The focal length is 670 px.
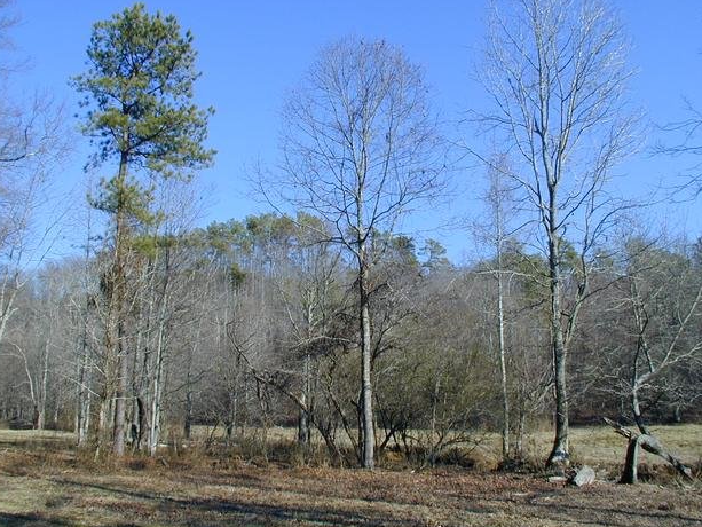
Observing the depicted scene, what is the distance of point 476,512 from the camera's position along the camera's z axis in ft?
28.1

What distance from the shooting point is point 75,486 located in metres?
11.3

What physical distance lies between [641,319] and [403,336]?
6.29m

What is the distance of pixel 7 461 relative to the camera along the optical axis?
49.1 ft

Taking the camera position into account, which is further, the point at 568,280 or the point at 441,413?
the point at 441,413

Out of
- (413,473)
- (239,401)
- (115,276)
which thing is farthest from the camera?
(239,401)

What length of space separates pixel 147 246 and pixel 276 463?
6896mm

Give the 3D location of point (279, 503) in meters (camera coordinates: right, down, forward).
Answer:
(-1.02, 3.45, 9.59)

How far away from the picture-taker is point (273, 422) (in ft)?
72.5

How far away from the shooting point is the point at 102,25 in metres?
18.2

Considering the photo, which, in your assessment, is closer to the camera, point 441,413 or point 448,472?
point 448,472

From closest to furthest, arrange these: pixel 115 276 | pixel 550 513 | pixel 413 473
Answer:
1. pixel 550 513
2. pixel 413 473
3. pixel 115 276

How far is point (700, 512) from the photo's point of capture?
839cm

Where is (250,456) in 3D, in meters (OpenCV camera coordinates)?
(-2.83, 5.42, 18.73)

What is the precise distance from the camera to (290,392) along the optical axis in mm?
18826

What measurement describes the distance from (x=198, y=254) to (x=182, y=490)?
1739 centimetres

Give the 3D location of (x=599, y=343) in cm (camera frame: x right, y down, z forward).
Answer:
(767, 246, 2049)

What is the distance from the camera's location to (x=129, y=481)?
12078 millimetres

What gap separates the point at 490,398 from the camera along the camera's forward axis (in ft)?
61.4

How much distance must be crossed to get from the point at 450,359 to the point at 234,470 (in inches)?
267

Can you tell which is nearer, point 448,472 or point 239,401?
point 448,472

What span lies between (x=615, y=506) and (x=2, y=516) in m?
7.89

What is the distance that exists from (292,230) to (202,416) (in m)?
9.79
